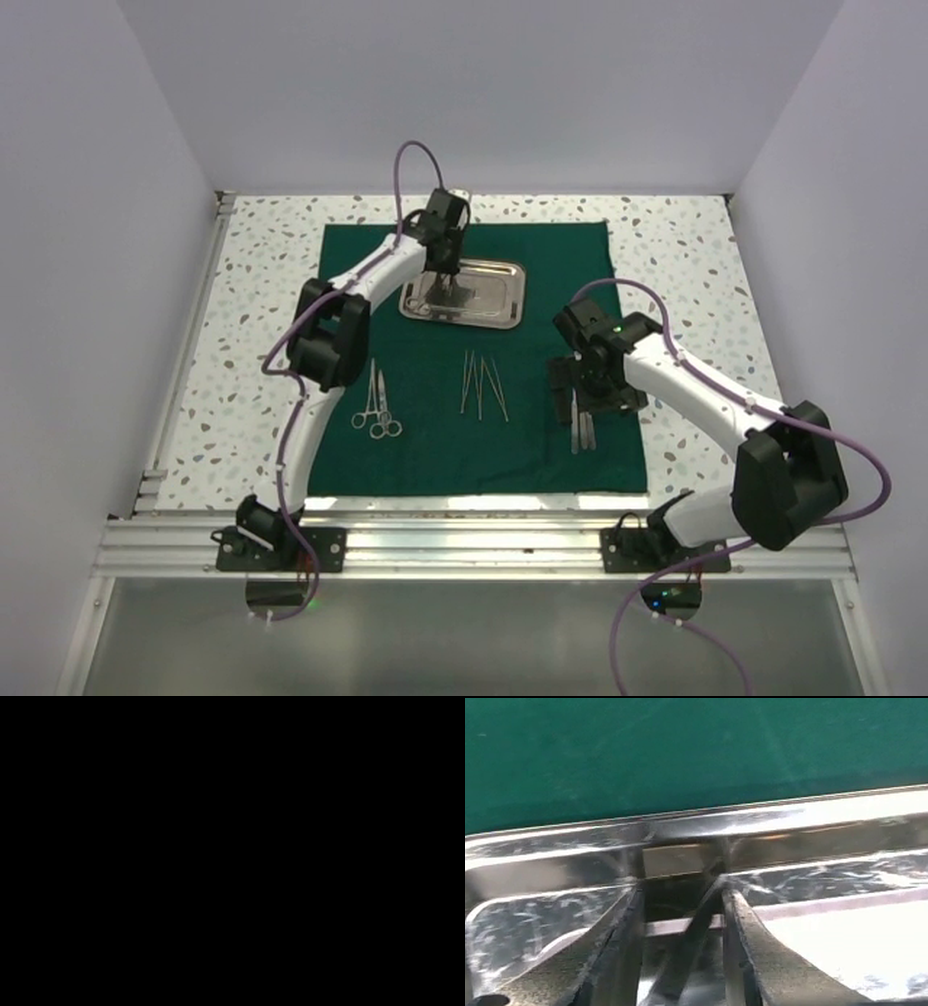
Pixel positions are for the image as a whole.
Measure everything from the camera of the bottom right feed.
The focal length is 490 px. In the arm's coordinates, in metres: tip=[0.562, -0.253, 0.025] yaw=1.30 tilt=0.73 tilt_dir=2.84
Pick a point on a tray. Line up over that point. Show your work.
Tray: pixel (867, 807)
Spot straight below the gripper: (684, 894)
Gap right in the image ≈ 0.056 m
Gap up in the image ≈ 0.027 m
Image right, in the arm's axes = (cos(yaw), sin(yaw)) = (cos(1.30), sin(1.30)) = (0.267, 0.964)
Image up, in the arm's axes = (-sin(yaw), cos(yaw)) = (-0.964, 0.267)
Move = gap right × image right + gap up × image up = 0.056 × (0.267, 0.964) + 0.027 × (-0.964, 0.267) = (-0.011, 0.061) m
New position = tip + move = (0.562, -0.253) + (-0.011, 0.061) = (0.551, -0.192) m
Distance to move = √((-0.011)² + 0.061²) = 0.062 m
Lined up before the move (within 0.02 m)? 0.062 ≥ 0.02, so no
